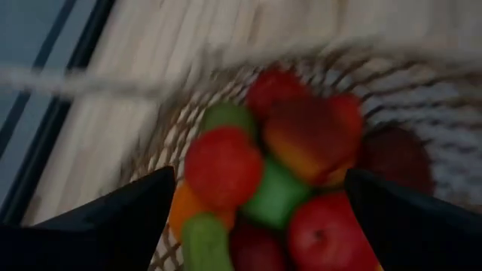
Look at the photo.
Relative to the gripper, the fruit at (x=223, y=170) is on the left.
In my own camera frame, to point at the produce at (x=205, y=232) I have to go down.
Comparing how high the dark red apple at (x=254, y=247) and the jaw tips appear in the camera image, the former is lower.
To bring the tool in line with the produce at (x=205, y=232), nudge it left.
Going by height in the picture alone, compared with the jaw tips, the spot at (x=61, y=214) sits lower.
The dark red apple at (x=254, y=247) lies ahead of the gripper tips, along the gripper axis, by 4 in.
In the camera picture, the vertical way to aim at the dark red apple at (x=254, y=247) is down.
